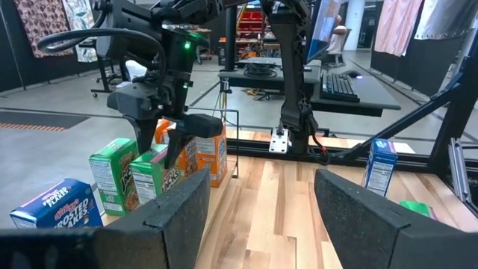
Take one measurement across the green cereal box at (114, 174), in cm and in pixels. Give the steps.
Real span ≈ 13.3 cm
Endpoints: (114, 140), (114, 214)
Apparent span = 214 − 140 = 74 px
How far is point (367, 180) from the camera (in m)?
0.532
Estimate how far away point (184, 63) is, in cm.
35.6
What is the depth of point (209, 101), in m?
4.024
